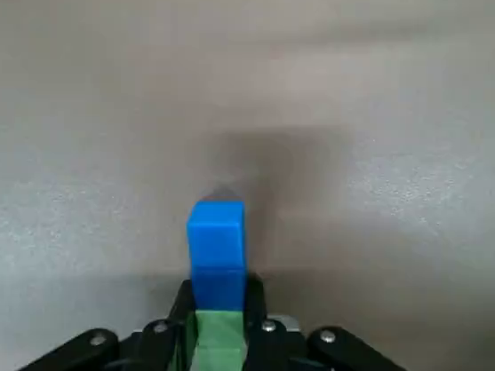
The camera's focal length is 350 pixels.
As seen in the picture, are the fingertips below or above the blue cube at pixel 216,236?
Below.
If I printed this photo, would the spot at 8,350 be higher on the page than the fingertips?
No.
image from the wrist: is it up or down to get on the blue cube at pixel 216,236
Up.
